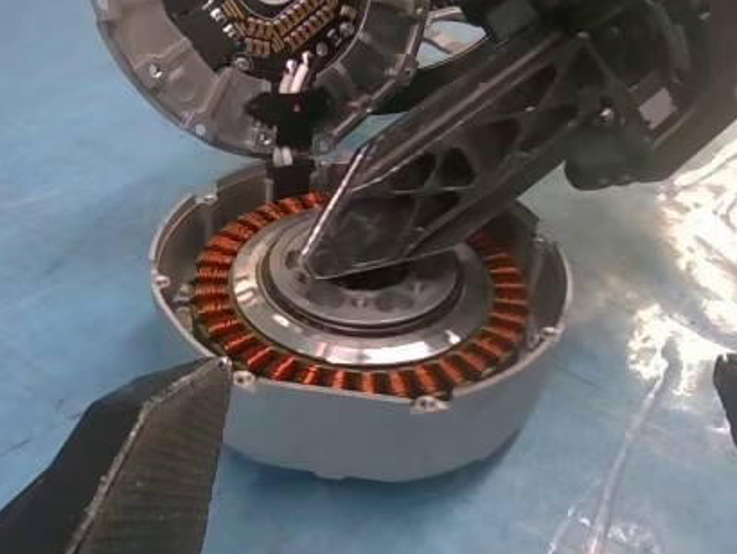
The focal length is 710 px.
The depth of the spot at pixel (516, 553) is 5.7 inches.
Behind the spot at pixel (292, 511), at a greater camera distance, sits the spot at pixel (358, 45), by 1.4 inches.
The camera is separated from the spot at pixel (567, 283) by 6.4 inches.
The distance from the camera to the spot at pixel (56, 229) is 8.4 inches.
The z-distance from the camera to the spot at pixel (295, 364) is 5.7 inches.
